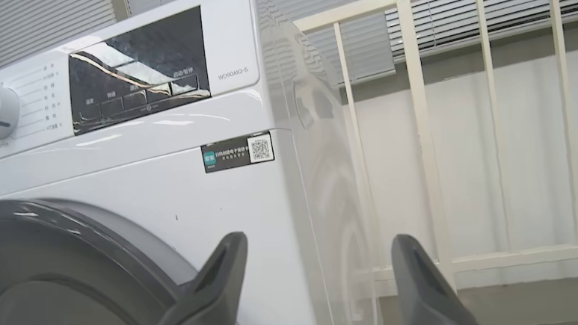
The distance from the camera to pixel (228,223) is 31.5 cm.
The distance from the camera to pixel (256,237) is 30.9 cm.
The distance from the camera to pixel (200,4) is 31.8 cm.
The distance from the camera to pixel (132,226) is 34.4 cm.
The distance from the camera to pixel (316,246) is 33.2 cm.
The distance from the camera to pixel (118,187) is 34.8 cm.
The image puts pixel (188,21) at a depth of 32.1 cm.
A string stretched from pixel (188,21) to pixel (118,187) would measure 16.1 cm.
